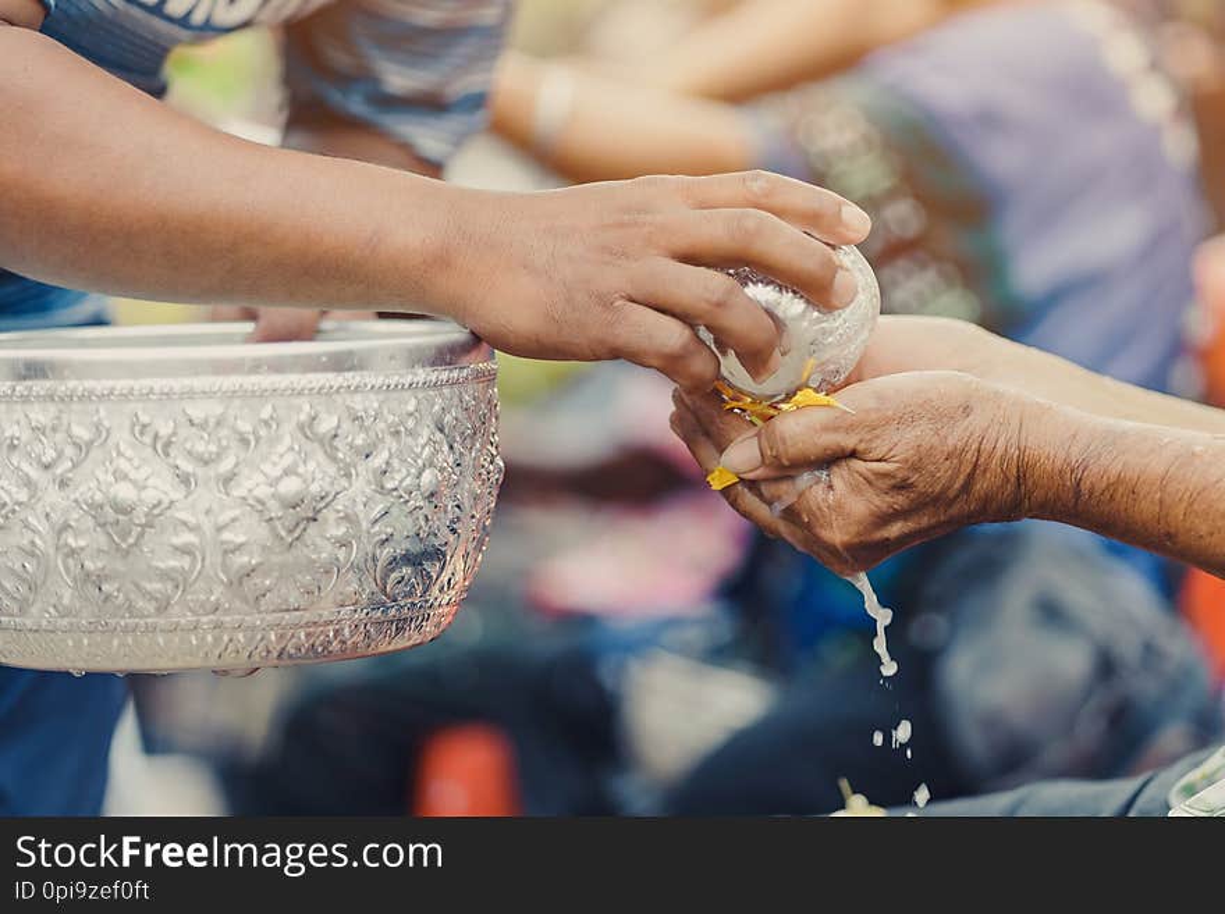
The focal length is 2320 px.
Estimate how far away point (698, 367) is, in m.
0.880
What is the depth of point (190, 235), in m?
0.843
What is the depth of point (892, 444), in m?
0.943
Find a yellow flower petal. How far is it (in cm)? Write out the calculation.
Location: (813, 401)
Opposite edges: (787, 401), (854, 411)
Apparent span = √((854 - 787)² + (411 - 401)²) = 68 px
Real span ≈ 2.7 cm
Depth = focal length × real span / apparent span = 2320 × 2.7 / 68 = 92.1 cm
